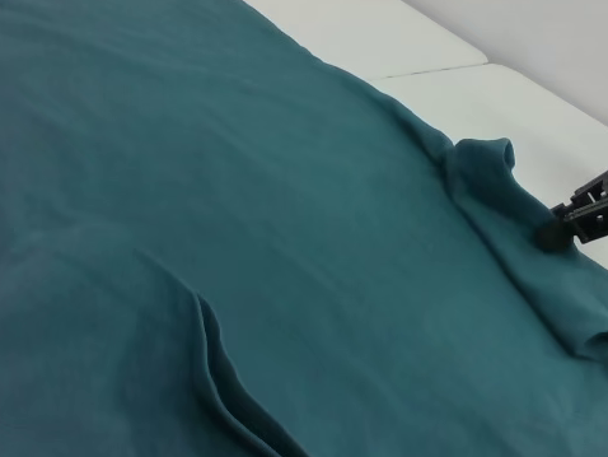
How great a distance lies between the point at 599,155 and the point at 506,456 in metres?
0.443

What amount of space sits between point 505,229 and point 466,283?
0.075 metres

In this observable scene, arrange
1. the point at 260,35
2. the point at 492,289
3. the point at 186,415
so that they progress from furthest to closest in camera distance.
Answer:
the point at 260,35 → the point at 492,289 → the point at 186,415

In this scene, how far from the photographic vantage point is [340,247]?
1.406 feet

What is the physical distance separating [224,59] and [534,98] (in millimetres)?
350

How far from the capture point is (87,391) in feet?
0.929

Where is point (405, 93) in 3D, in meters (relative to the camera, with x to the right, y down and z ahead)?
(0.087, -0.116, 0.661)

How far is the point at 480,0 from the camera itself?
2.765 feet

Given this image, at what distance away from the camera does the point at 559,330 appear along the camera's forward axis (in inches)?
16.91

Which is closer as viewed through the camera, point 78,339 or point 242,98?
point 78,339

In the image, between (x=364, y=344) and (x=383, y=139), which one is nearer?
(x=364, y=344)

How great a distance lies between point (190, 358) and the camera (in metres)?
0.299

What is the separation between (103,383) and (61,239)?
6.8 centimetres

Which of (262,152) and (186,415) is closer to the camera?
(186,415)

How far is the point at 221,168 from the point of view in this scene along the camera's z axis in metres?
0.454

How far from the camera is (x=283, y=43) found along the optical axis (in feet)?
2.134

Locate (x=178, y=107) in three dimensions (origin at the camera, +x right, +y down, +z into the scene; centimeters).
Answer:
(-7.9, -7.7, 49.7)

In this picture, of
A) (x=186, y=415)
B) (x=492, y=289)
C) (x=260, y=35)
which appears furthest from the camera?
(x=260, y=35)

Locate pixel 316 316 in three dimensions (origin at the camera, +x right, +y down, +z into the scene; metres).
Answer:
(0.006, 0.042, 0.372)

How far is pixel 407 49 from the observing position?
0.764 metres

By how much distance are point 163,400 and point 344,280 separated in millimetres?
139

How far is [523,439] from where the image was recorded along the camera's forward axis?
349 mm

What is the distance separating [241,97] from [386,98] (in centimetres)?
13.3
